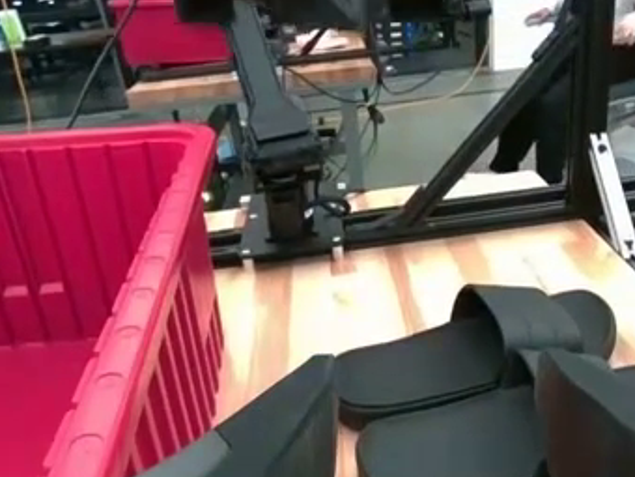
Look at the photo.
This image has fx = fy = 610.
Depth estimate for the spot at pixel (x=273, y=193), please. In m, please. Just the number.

0.722

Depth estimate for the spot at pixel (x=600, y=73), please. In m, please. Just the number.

0.654

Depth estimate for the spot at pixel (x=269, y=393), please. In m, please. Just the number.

0.085

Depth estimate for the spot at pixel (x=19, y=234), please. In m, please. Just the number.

0.578

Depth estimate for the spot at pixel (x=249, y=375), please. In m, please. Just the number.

0.546

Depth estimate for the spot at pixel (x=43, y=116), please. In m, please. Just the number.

4.553

